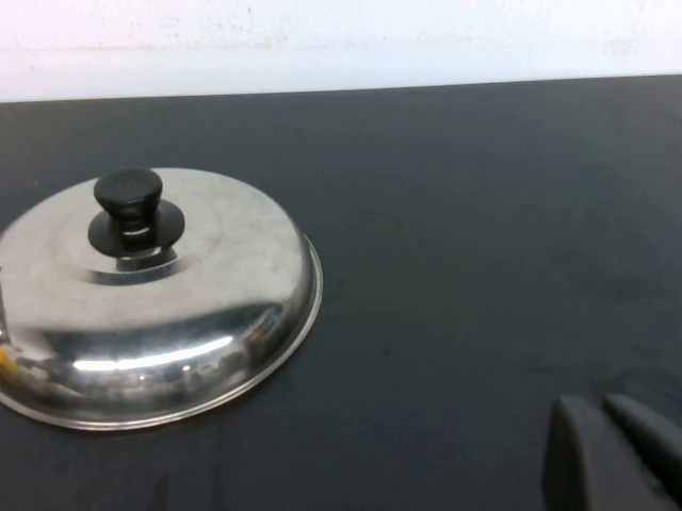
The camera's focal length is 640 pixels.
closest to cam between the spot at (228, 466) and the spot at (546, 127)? The spot at (228, 466).
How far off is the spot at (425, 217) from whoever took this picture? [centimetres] Approximately 48.6 centimetres.
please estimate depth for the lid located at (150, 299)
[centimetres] Approximately 34.8 centimetres.
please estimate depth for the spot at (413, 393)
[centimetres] Approximately 35.8 centimetres.
